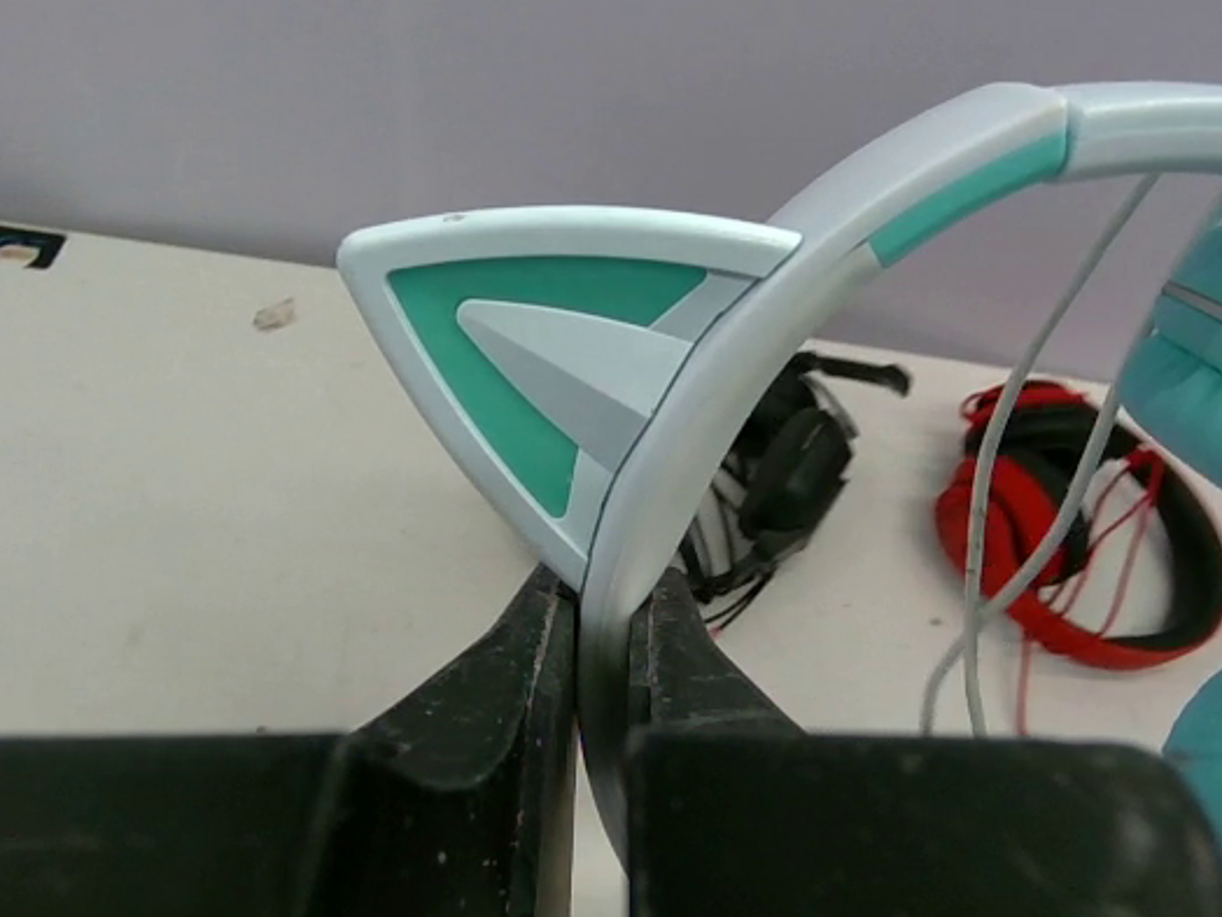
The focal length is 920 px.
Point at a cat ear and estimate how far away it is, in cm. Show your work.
Location: (539, 327)
Edges: (391, 224), (661, 395)
Span in pixels = √((661 − 391)² + (395 − 224)²) = 320 px
Actual span ≈ 3.7 cm
Distance = focal length × actual span ÷ span in pixels = 920 × 3.7 ÷ 320 = 10.6 cm
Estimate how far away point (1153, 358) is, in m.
0.127
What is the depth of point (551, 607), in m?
0.118
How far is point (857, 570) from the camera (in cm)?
57.1
